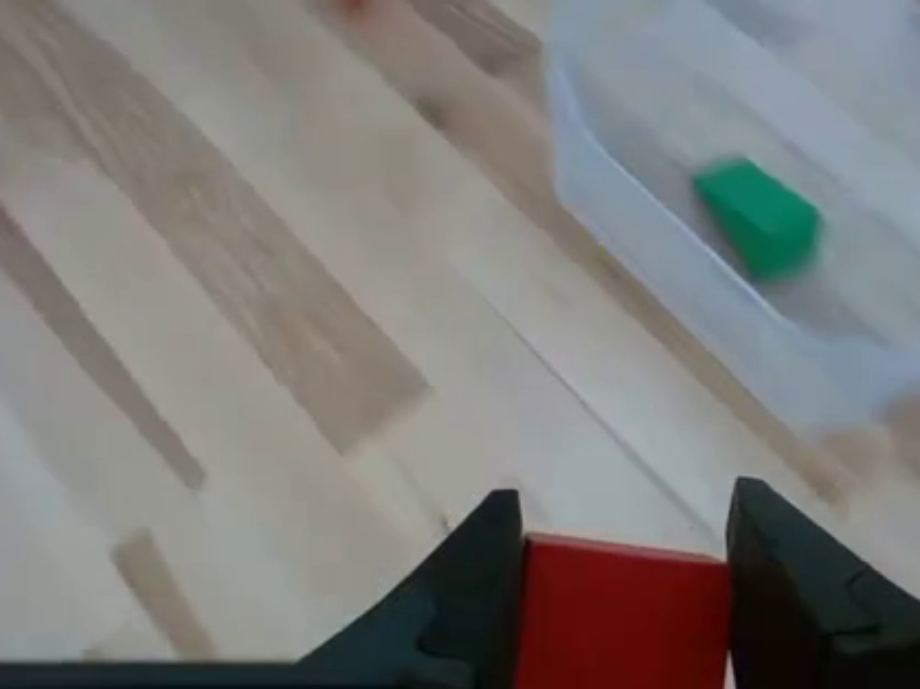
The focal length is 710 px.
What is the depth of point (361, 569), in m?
0.263
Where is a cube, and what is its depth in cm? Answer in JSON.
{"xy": [765, 218], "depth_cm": 30.5}
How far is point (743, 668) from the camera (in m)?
0.072
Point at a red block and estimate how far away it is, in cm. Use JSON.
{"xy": [622, 644], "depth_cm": 8.9}
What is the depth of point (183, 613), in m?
0.252
